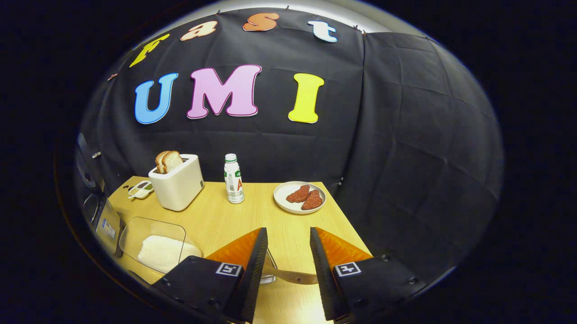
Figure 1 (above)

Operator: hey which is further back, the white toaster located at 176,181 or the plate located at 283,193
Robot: The plate
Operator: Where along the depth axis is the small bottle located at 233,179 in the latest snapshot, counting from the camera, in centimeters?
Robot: About 47.4 cm
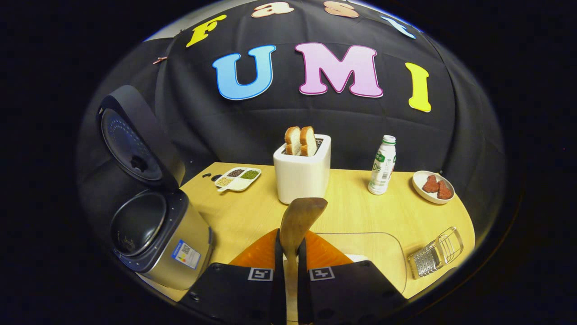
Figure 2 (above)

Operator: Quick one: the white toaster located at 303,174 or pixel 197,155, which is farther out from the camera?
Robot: Pixel 197,155
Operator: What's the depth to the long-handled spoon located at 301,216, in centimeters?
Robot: About 9.9 cm
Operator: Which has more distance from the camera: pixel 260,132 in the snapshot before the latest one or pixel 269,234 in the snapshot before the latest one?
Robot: Pixel 260,132 in the snapshot before the latest one
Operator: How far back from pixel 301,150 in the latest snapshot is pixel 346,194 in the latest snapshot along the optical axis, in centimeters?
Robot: About 8.3 cm
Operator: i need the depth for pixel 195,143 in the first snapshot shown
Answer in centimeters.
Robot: About 64.2 cm
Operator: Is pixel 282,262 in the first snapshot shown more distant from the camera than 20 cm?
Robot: Yes
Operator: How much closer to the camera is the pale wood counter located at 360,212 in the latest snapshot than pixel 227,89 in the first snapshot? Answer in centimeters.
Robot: 22.8 cm
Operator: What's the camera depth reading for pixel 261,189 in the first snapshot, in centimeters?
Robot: About 63.6 cm
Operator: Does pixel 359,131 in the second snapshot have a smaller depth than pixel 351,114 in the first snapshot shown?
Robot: Yes
